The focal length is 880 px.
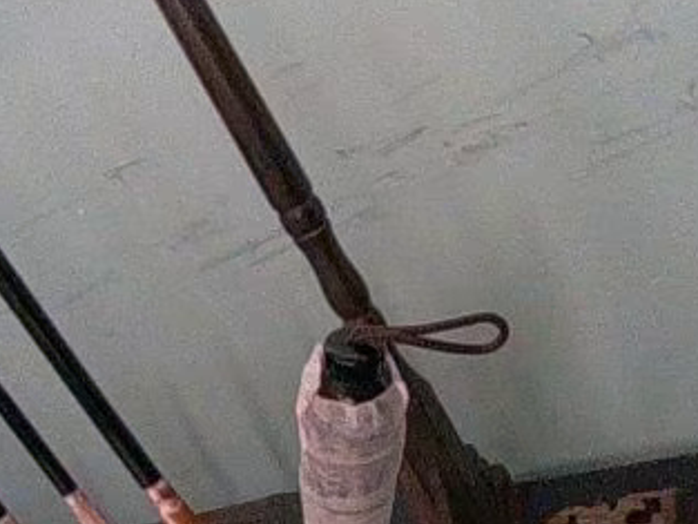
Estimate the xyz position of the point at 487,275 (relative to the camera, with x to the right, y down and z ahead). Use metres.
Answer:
(0.059, 0.006, 0.384)

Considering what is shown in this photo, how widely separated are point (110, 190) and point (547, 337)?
214mm

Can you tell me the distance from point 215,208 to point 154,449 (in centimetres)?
17.6

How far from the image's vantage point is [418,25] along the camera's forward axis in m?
0.33

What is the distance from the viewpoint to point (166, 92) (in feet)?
1.25

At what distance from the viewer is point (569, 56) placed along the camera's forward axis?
0.33 metres

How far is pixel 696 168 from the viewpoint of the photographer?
0.34 metres

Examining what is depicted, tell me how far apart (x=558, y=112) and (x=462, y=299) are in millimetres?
97

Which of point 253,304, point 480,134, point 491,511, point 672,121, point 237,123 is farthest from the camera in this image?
point 253,304

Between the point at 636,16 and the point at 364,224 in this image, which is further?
the point at 364,224

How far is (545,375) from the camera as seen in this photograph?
40.3 cm

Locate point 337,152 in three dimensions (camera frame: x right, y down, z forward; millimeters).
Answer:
(-5, -46, 372)

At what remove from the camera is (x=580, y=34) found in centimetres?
32.0

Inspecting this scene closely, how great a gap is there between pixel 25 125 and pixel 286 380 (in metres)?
0.18

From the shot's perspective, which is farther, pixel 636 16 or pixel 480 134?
pixel 480 134

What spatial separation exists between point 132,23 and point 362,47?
101 millimetres

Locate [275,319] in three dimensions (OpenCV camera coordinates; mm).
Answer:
(-36, 28, 431)

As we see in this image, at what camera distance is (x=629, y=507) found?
1.247 ft

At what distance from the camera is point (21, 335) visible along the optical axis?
19.30 inches

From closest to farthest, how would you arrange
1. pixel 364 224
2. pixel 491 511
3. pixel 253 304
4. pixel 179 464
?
pixel 491 511 < pixel 364 224 < pixel 253 304 < pixel 179 464

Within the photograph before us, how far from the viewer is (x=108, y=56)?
0.38 metres

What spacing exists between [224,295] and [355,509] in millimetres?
316

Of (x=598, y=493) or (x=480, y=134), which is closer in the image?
(x=480, y=134)
